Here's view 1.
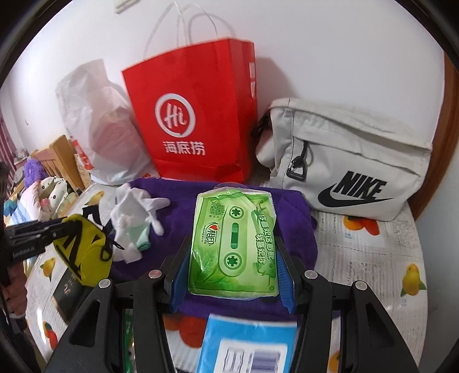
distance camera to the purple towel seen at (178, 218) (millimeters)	310
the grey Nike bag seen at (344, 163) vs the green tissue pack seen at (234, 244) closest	green tissue pack
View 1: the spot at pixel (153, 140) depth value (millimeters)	333
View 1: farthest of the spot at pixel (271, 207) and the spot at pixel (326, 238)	spot at pixel (326, 238)
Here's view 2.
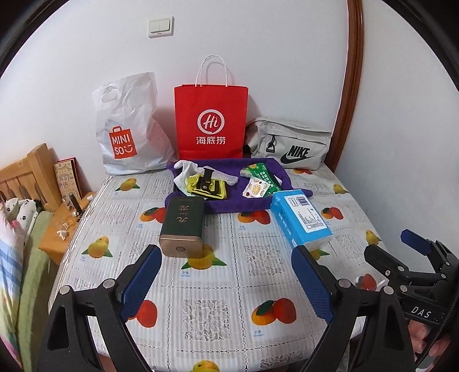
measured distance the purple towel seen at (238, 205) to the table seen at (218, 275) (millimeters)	179
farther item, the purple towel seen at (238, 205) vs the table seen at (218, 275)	purple towel
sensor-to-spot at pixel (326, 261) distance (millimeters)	340
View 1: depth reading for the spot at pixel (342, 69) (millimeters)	227
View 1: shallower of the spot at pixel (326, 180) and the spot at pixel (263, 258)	spot at pixel (263, 258)
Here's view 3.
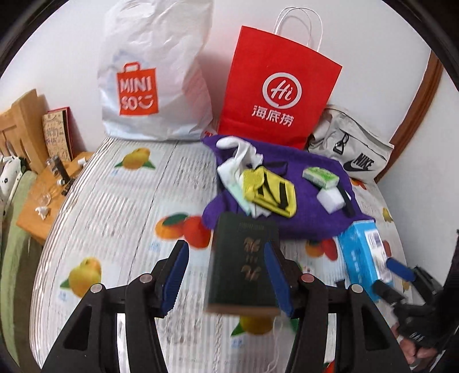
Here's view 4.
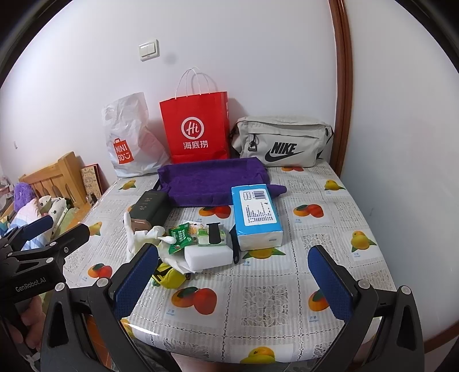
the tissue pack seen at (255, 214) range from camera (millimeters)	358
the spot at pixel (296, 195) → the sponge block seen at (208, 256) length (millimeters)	321
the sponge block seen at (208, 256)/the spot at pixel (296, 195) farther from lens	spot at pixel (296, 195)
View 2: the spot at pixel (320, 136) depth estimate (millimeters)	599
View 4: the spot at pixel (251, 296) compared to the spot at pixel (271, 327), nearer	spot at pixel (271, 327)
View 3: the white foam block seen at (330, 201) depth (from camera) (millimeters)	320
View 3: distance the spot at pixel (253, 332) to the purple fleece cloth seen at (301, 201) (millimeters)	259
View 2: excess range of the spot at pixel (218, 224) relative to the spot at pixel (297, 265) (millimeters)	308
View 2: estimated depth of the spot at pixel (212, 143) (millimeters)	570
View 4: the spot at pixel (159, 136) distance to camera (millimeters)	728
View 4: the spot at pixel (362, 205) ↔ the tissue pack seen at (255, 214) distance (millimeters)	518
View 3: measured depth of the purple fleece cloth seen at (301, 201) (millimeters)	337
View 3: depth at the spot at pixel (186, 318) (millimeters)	179
